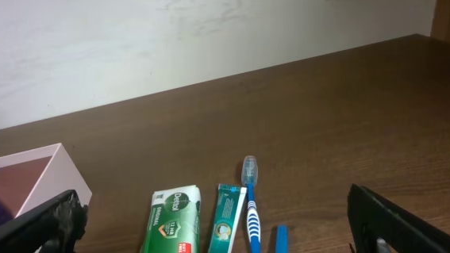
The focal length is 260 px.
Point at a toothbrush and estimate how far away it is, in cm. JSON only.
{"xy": [249, 170], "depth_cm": 31.1}
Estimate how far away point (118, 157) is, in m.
0.428
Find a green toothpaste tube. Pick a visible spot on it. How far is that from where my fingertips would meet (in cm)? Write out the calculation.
Where the fingertips would meet: at (203, 203), depth ≈ 9.5 cm
Green toothpaste tube: at (230, 200), depth ≈ 29.0 cm
Ahead = object depth - fingertip depth = 29.0 - 9.5 = 19.5 cm
Right of the fingertips ≈ 3.0 cm
Down from the fingertips ≈ 6.8 cm
Straight-line distance = √(ahead² + right² + down²) = √(19.5² + 3.0² + 6.8²) = 20.9 cm
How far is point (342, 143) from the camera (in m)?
0.348
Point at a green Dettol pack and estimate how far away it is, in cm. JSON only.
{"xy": [171, 237], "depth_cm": 24.2}
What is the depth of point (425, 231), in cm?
6.1
